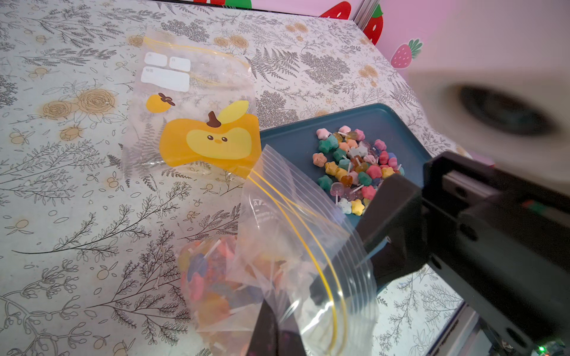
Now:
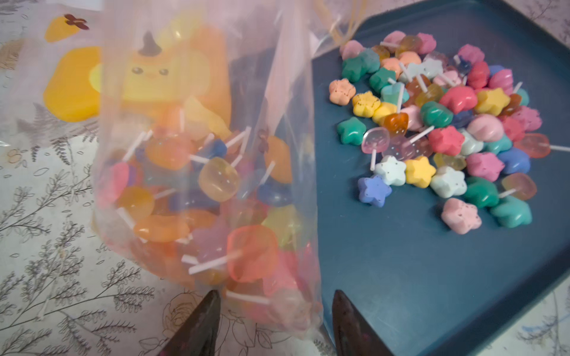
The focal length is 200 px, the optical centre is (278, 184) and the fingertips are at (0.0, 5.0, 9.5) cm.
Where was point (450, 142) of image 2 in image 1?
[370, 193]
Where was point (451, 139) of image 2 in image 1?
[370, 192]
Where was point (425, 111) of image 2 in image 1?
[360, 176]
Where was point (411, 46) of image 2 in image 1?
[353, 137]
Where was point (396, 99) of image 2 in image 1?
[347, 168]
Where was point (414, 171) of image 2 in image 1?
[355, 207]
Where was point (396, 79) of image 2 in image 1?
[346, 155]
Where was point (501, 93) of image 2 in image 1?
[392, 169]
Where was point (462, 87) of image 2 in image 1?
[376, 165]
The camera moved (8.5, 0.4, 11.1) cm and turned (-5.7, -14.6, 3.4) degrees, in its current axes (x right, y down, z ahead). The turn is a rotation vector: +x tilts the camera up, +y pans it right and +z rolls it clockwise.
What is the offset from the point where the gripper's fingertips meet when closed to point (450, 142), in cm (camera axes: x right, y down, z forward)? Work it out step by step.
Same point in image 1: (370, 193)
Lens distortion: small, but non-square pixels can throw off triangulation
Estimated depth ~ 14.8 cm
Right of the camera ~ 12.8 cm
Down from the camera ~ -2.9 cm
From the fingertips = (right, down, depth) - fingertips = (12.8, -2.9, 14.8) - (0.0, 5.0, 9.5) = (12.8, -7.9, 5.3) cm
Between the fingers? no
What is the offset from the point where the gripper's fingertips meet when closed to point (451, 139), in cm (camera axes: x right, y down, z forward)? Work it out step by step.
Same point in image 1: (370, 192)
Lens distortion: small, but non-square pixels can throw off triangulation
Estimated depth ~ 14.9 cm
Right of the camera ~ 12.9 cm
Down from the camera ~ -3.2 cm
From the fingertips = (right, down, depth) - fingertips = (12.9, -3.2, 14.9) - (0.0, 5.0, 9.5) = (12.9, -8.2, 5.4) cm
Between the fingers? no
